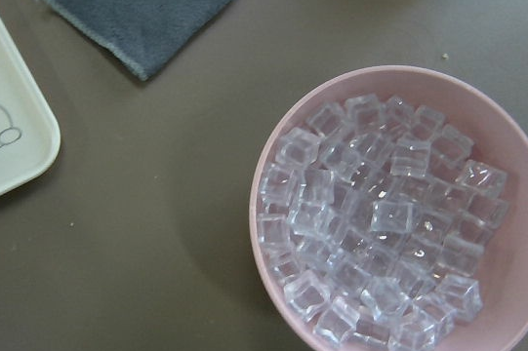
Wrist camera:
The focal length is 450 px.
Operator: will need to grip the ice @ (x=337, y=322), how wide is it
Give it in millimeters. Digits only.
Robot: 22
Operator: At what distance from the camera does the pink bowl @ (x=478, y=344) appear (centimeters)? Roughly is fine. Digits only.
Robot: 28
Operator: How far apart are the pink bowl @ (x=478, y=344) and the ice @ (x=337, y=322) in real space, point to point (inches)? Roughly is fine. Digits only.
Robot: 3
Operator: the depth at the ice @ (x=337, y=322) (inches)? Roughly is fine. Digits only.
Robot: 12
